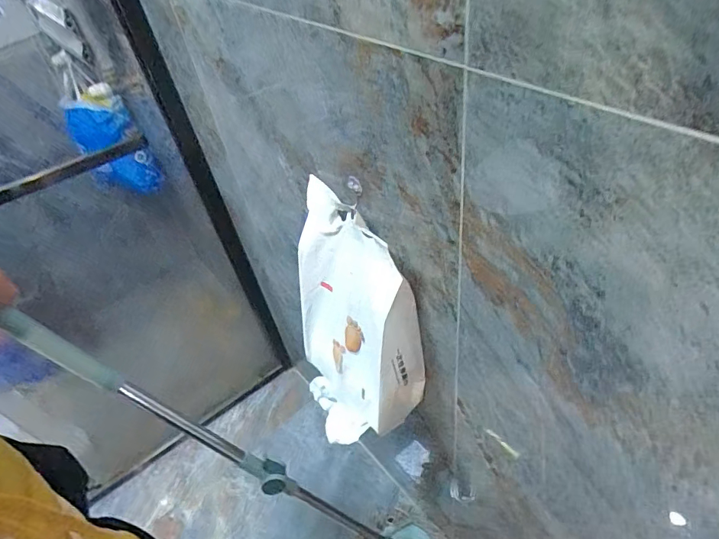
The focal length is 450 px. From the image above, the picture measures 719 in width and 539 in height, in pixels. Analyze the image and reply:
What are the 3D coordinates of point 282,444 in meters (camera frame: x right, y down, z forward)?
(-0.228, 0.526, 1.365)

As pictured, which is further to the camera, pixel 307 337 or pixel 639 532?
pixel 307 337

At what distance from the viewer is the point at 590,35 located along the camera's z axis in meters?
0.240

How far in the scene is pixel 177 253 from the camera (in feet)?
5.613

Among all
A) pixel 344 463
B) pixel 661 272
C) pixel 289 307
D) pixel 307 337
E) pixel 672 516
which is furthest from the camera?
pixel 344 463

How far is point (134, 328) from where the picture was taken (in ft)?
5.781

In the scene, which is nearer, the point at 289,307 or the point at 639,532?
the point at 639,532

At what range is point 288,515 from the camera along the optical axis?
1207mm

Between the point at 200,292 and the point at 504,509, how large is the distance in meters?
1.357

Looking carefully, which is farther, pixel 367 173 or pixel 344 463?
pixel 344 463

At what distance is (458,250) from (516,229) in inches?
3.43

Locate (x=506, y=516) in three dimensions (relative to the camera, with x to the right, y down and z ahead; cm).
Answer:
(24.2, 40.3, 71.4)

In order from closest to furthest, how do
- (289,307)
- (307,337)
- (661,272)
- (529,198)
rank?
1. (661,272)
2. (529,198)
3. (307,337)
4. (289,307)

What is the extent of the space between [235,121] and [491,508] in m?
0.774

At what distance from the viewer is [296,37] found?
46.8 cm

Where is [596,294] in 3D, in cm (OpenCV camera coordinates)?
(18.1, 1.9, 32.8)

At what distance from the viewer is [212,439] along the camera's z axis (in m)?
0.805

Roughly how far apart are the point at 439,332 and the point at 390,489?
826 mm

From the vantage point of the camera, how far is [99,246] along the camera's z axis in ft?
5.609

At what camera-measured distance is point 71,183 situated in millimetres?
1627

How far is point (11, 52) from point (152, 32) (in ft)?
2.524

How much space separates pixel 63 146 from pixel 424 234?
136.2cm

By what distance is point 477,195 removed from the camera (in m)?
0.377
